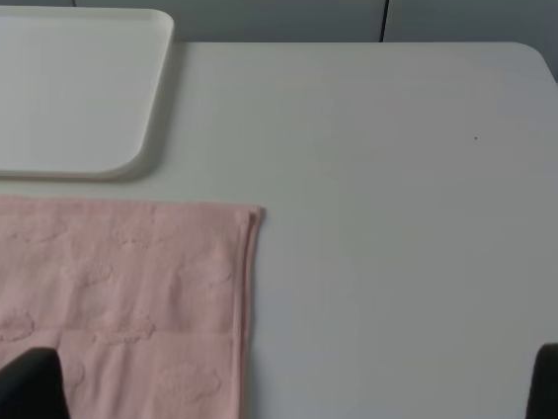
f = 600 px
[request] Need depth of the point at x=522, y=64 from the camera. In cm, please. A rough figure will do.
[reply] It's about 61 cm away.
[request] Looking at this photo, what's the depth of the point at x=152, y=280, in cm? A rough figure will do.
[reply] I'd say 43 cm.
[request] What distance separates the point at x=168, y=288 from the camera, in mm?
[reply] 422 mm.
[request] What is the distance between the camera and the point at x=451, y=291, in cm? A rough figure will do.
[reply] The depth is 43 cm.
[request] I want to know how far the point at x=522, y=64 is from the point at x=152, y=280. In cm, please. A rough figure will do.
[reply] Approximately 43 cm.
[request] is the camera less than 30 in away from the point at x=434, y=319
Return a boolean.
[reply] true
